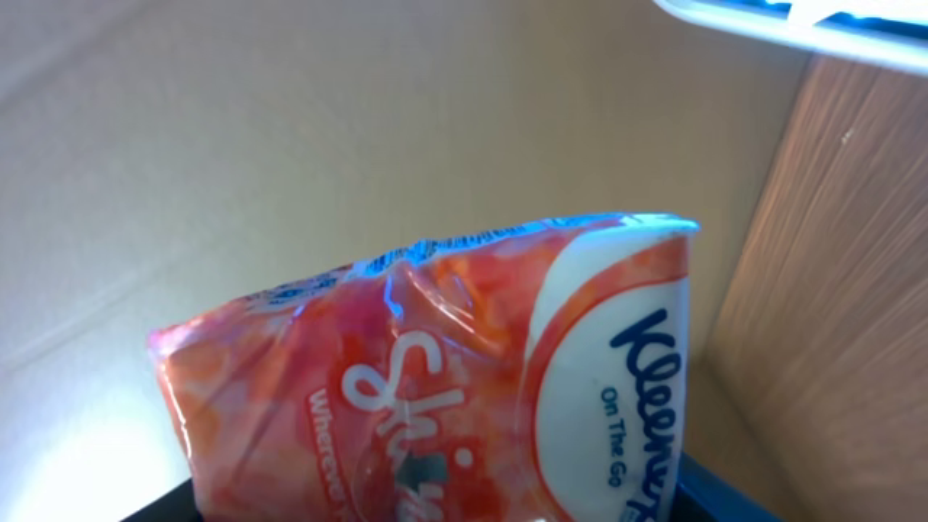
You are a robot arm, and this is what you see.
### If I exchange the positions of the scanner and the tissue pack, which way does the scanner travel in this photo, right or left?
Left.

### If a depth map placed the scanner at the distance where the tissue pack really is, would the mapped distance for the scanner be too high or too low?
Too low.

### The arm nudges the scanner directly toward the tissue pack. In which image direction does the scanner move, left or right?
Left.

